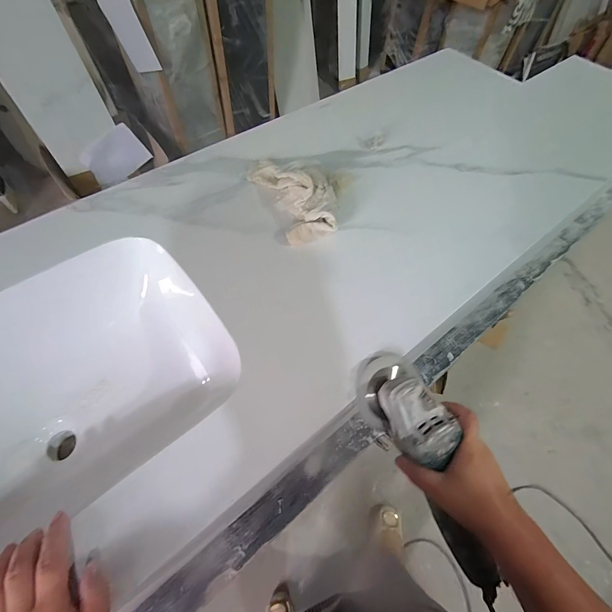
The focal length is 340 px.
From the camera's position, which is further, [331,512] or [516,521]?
[331,512]

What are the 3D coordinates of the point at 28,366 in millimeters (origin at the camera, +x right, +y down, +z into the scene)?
(-450, 98, 544)

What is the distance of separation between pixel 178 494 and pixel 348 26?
2.515 metres

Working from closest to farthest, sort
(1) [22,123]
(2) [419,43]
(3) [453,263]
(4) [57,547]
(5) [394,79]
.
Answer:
(4) [57,547], (3) [453,263], (5) [394,79], (1) [22,123], (2) [419,43]

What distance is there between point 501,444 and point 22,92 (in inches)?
94.30

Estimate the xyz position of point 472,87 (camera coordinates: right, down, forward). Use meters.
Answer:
(0.443, -0.581, 0.892)

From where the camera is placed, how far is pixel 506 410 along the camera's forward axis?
130.8cm

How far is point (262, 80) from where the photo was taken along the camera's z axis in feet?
5.734

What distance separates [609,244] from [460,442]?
5.881ft

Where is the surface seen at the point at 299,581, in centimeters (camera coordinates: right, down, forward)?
(-2.1, 86.5, 105.3)

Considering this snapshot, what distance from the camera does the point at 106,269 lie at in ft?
1.802

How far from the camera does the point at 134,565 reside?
0.332 meters

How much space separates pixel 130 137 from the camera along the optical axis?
5.174 feet

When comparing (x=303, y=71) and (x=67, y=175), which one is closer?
(x=67, y=175)

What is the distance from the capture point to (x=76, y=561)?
1.072 feet

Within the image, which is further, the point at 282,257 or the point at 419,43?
the point at 419,43

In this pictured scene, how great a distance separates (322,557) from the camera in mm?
1075

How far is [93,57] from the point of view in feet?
5.477

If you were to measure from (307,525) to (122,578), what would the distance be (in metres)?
0.945

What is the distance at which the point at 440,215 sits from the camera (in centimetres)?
59.1

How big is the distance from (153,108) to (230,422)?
1.801 meters

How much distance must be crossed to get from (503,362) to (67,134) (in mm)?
2094

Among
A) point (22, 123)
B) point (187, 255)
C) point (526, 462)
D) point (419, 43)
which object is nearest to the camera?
point (187, 255)
